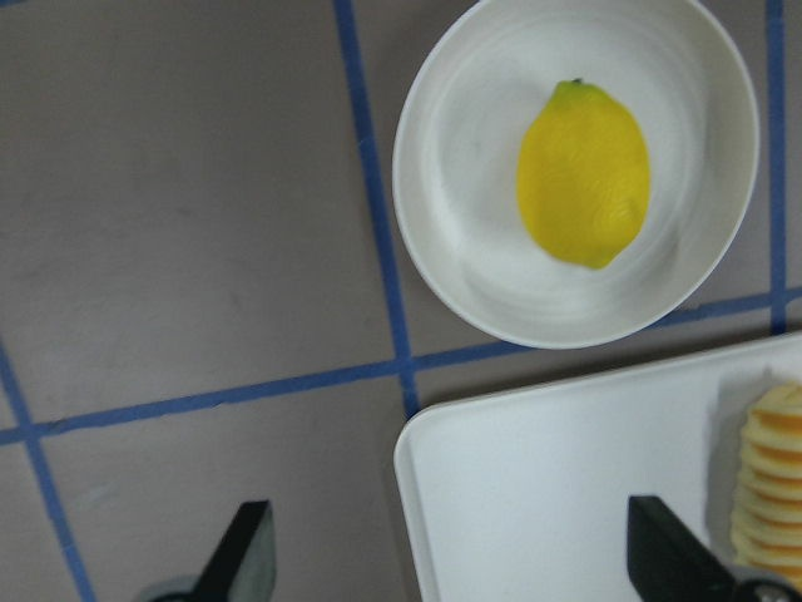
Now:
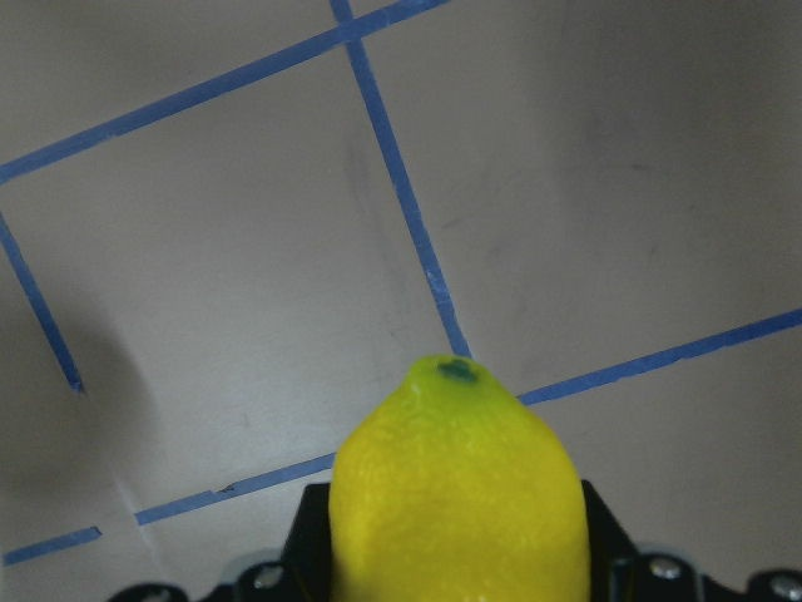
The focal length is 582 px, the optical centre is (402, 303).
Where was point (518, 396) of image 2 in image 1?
[64, 419]
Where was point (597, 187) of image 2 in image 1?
[139, 227]
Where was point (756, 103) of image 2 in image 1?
[294, 172]
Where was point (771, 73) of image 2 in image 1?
[308, 146]
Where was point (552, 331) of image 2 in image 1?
[97, 360]
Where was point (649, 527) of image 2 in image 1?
[198, 555]
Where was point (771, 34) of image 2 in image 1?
[309, 108]
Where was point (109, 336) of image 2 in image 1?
out of view
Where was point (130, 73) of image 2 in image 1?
out of view
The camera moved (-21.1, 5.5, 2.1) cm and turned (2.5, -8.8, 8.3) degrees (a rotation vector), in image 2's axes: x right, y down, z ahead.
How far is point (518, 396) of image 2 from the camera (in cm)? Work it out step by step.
Match in image 1: (64, 419)
Lens distortion: small
Without the rotation = (64, 419) rotated by (-2.5, 8.8, -8.3) degrees = (192, 475)
Disparity in x = 192 - 518 = -326 px
Pixels from centre = 192 - 402 = -210 px
Depth = (focal length * move right - pixels from centre * move ahead) / disparity = (582 * (-21.1) - (-210) * 2.1) / (-326) = (-12280.2 - (-441)) / (-326) = -11839.2 / (-326) = 36.3 cm
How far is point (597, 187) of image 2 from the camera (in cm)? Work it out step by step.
Match in image 1: (139, 227)
Lens distortion: small
Without the rotation = (139, 227) rotated by (-2.5, 8.8, -8.3) degrees = (235, 286)
Disparity in x = 235 - 597 = -362 px
Pixels from centre = 235 - 402 = -167 px
Depth = (focal length * move right - pixels from centre * move ahead) / disparity = (582 * (-21.1) - (-167) * 2.1) / (-362) = (-12280.2 - (-350.7)) / (-362) = -11929.5 / (-362) = 33.0 cm
